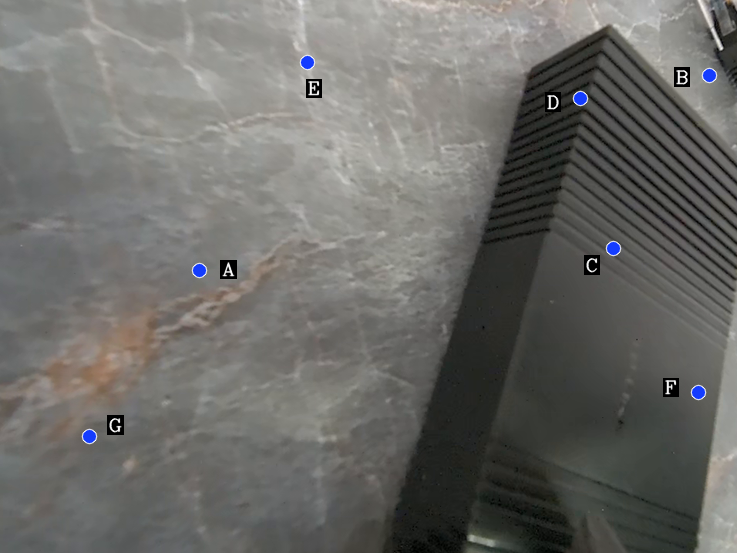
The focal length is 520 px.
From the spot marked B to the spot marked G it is twenty centimetres.
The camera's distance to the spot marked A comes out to ten centimetres.
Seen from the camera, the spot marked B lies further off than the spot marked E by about six centimetres.
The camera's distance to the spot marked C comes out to eleven centimetres.
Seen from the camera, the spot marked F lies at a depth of eleven centimetres.
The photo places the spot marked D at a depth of eleven centimetres.
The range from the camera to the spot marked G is nine centimetres.
